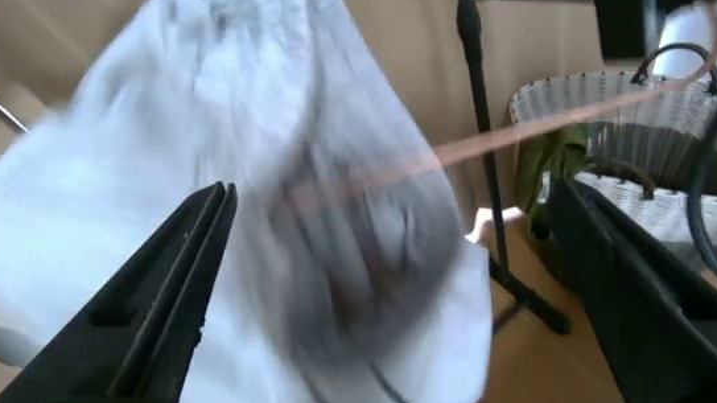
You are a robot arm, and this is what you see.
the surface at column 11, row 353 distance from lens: 49 centimetres.
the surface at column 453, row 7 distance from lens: 82 centimetres.
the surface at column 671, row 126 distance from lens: 101 centimetres.
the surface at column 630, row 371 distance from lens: 11 centimetres.
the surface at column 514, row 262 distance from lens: 126 centimetres.
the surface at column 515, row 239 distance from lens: 130 centimetres.
